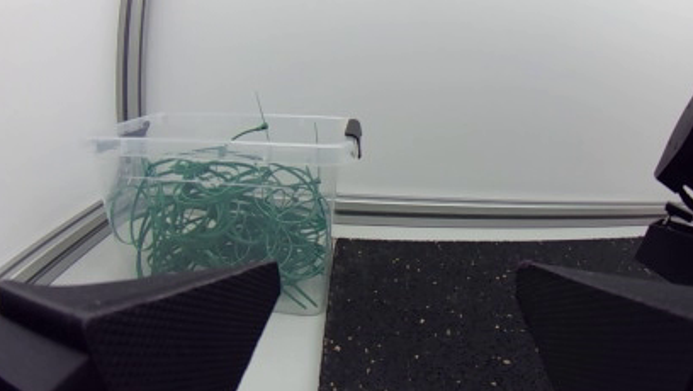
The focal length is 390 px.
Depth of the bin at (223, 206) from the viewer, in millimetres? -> 334 millimetres
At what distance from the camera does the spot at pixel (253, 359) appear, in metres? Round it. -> 0.31 metres
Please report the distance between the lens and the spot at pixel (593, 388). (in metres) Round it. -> 0.06 metres
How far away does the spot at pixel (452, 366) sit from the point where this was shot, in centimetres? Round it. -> 29 centimetres
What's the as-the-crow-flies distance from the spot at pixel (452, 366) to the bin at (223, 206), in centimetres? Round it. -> 24 centimetres
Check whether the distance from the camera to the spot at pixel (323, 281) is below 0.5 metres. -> yes
